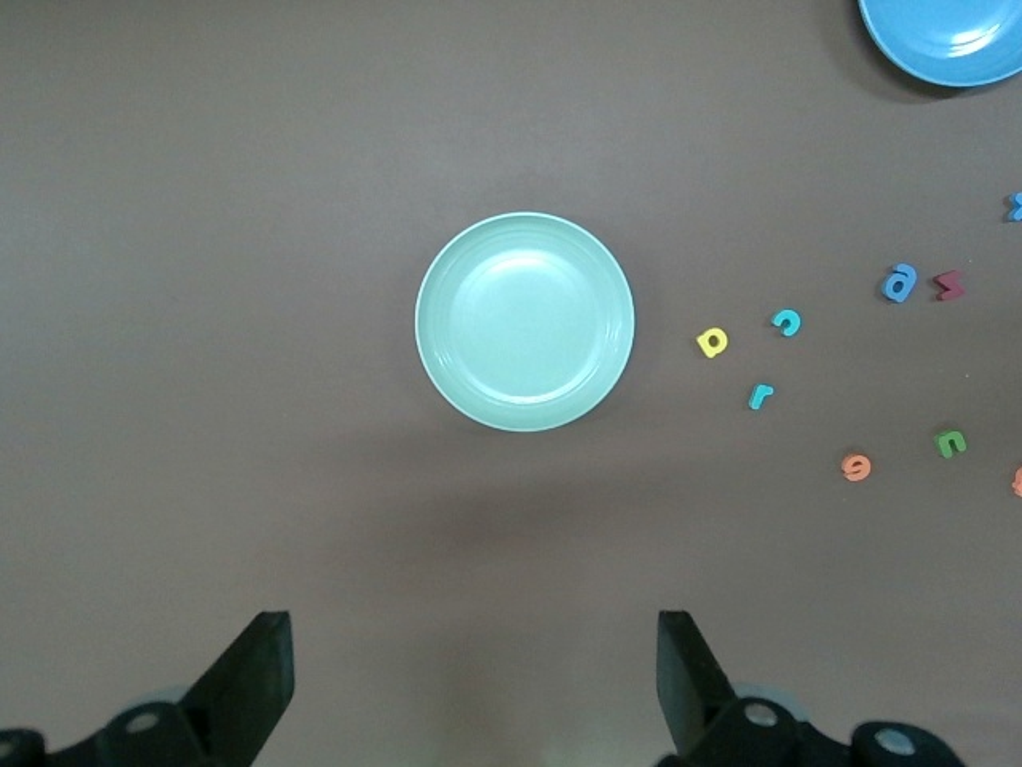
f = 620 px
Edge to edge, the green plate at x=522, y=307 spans 7.7 inches.
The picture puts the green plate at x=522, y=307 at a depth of 22.6 inches.
